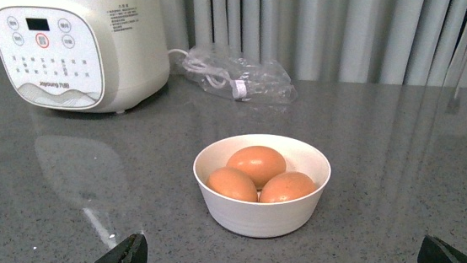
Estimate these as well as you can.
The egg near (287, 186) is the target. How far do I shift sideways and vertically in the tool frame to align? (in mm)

21 millimetres to the right, 74 millimetres down.

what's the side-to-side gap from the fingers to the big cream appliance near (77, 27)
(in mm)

221 millimetres to the left.

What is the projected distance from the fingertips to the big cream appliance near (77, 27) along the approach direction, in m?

Approximately 0.37 metres.

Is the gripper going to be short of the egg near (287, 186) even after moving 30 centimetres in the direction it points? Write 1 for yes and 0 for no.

0

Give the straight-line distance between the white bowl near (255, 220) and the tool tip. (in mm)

Approximately 155 millimetres.

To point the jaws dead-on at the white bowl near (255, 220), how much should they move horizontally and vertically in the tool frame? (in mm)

4 millimetres to the left, 91 millimetres down.

